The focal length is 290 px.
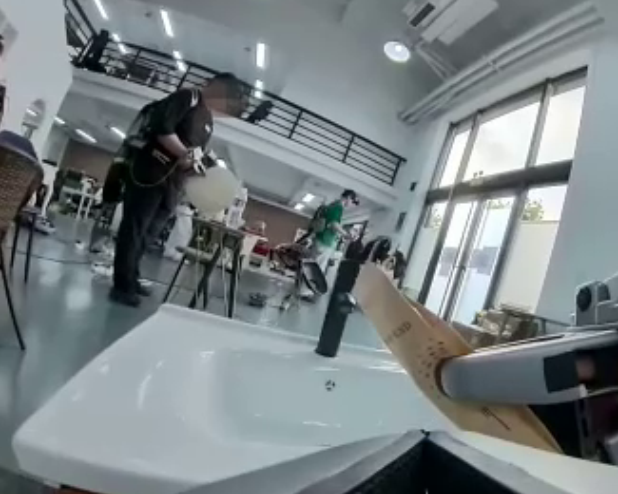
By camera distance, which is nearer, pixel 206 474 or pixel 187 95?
pixel 206 474

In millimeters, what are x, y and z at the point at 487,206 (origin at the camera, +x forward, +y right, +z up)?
(3657, 2534, 686)

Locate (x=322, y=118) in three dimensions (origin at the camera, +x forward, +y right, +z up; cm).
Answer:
(617.8, 16.5, 273.2)

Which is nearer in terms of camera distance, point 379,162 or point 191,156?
point 191,156

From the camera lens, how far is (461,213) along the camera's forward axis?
13.746 ft

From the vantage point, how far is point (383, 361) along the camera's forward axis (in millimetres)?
521

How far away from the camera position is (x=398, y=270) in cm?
506.0

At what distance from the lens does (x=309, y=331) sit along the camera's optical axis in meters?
2.503

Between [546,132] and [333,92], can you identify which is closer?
[546,132]

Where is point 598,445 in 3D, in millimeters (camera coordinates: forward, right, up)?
(84, 158, -117)

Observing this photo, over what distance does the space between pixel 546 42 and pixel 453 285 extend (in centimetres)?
390.1

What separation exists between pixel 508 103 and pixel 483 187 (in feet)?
5.560

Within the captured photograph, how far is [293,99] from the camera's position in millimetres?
6139

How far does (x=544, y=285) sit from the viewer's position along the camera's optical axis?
2.045 meters

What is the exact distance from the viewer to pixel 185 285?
268.2cm

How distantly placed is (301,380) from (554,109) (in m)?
4.666

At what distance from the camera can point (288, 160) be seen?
19.668 feet

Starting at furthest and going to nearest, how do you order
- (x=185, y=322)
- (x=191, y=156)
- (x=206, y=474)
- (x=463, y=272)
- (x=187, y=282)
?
1. (x=463, y=272)
2. (x=187, y=282)
3. (x=191, y=156)
4. (x=185, y=322)
5. (x=206, y=474)

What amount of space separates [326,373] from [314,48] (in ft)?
23.196

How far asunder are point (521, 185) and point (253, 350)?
12.893 feet

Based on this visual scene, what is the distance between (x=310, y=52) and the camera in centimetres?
594.8

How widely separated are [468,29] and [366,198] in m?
3.878

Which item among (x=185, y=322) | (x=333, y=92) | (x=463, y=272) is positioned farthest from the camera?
(x=333, y=92)
